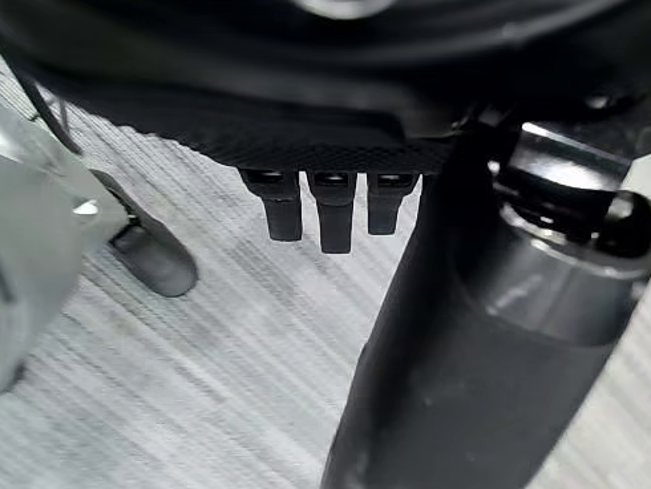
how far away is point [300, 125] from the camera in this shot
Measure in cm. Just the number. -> 6.7
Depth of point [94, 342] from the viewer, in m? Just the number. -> 0.559
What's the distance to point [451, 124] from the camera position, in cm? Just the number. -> 6.2
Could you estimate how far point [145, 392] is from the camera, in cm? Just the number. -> 57.9
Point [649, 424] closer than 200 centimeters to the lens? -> yes
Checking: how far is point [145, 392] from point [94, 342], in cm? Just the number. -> 9.3
